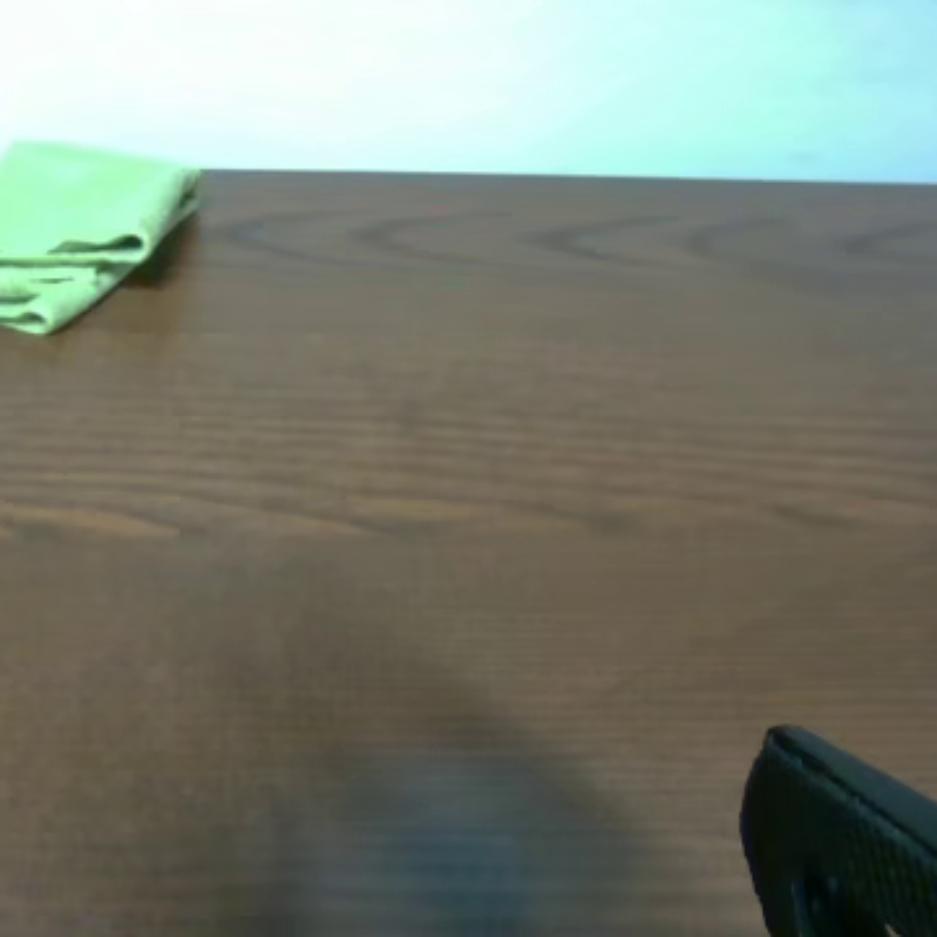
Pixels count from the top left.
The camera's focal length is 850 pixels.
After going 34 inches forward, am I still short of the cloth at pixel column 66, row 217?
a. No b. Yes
a
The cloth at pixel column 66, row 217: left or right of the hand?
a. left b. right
a
